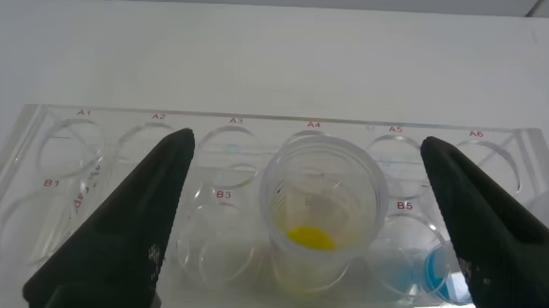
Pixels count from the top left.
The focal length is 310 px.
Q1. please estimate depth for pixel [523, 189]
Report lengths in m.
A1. 0.198

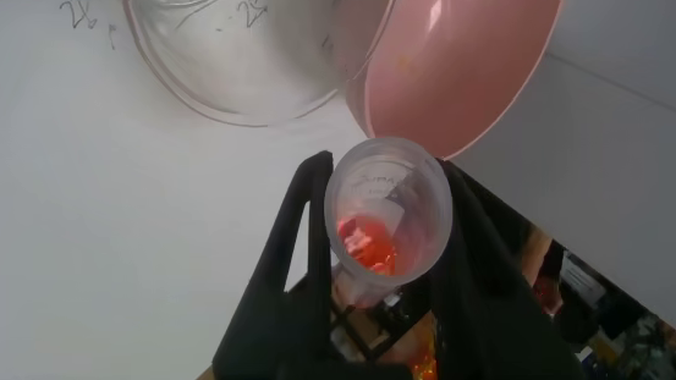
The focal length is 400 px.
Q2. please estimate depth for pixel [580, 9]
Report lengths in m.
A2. 0.324

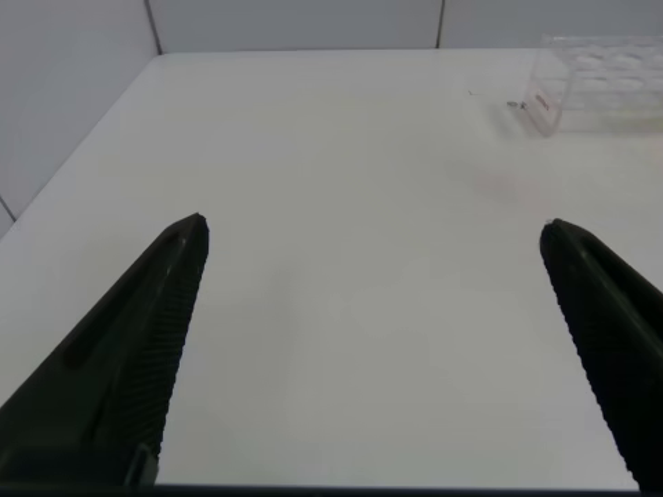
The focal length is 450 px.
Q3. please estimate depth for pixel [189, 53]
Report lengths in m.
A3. 0.621

